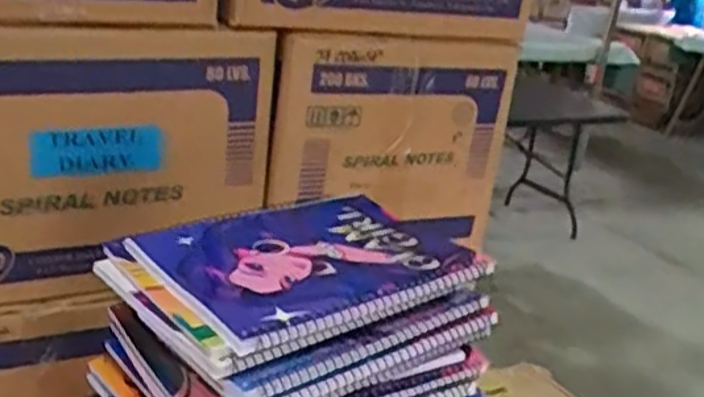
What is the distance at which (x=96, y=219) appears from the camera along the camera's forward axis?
0.94 meters

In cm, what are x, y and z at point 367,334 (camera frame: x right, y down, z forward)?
(0.9, 8.3, 50.8)

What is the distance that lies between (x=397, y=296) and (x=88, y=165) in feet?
1.74

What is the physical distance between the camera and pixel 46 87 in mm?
882

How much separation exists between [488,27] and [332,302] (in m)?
0.74

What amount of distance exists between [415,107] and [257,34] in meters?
0.25

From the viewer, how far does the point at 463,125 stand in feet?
3.87

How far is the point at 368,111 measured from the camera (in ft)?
3.54

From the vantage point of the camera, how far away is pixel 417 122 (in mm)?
1134

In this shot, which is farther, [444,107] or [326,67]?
[444,107]

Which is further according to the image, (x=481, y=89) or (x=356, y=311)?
(x=481, y=89)

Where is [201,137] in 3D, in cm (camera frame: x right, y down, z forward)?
(-17.9, -7.2, 97.8)

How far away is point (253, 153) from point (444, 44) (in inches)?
12.45

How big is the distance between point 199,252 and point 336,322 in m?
0.13

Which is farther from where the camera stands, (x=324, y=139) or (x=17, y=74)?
(x=324, y=139)

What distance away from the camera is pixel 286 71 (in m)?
1.01

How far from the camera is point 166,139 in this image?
95.8 cm

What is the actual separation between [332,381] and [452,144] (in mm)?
741

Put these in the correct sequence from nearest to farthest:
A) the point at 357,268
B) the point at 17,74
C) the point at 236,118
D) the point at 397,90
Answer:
the point at 357,268 < the point at 17,74 < the point at 236,118 < the point at 397,90

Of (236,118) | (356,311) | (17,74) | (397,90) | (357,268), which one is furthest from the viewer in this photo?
(397,90)

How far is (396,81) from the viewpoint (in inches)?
43.18

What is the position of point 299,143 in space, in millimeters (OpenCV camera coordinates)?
(-65, -70, 1043)

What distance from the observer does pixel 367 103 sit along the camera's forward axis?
1.07 m
